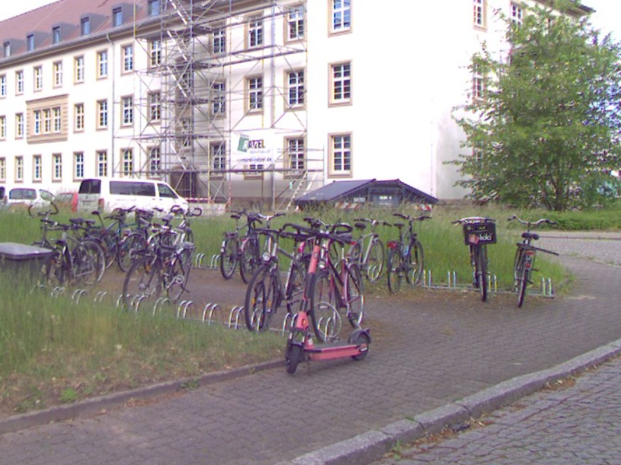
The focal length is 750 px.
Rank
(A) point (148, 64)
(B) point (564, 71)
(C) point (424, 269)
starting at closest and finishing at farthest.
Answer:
(C) point (424, 269) < (B) point (564, 71) < (A) point (148, 64)

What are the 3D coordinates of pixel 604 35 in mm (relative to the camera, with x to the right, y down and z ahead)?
(11967, -7980, 33377)

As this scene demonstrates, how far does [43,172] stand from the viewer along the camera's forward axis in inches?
2207

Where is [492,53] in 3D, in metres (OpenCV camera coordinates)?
(7.37, -7.20, 32.45)

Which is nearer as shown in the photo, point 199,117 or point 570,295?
point 570,295

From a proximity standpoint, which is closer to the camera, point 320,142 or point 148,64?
point 320,142

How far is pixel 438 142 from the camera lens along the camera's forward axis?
35149 mm

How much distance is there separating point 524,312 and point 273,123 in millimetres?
32013

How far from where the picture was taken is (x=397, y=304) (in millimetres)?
10106

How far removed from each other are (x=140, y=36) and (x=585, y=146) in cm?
2584

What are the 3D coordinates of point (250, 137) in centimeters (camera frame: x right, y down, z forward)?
(-306, -467, 3812)

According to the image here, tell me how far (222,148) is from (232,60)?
5711 mm

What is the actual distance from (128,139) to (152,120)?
2846mm

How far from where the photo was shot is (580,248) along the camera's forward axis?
68.2 feet

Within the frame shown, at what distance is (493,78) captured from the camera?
107ft

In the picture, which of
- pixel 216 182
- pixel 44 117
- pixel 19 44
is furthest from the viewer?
pixel 19 44

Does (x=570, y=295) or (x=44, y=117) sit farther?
(x=44, y=117)

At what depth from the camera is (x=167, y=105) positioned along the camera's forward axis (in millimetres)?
46510

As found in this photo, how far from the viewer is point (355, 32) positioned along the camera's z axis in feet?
123

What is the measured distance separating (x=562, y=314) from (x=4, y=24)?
246 ft

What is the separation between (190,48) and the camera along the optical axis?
147 ft

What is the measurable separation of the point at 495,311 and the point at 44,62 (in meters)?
53.0

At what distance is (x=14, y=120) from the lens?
193 ft
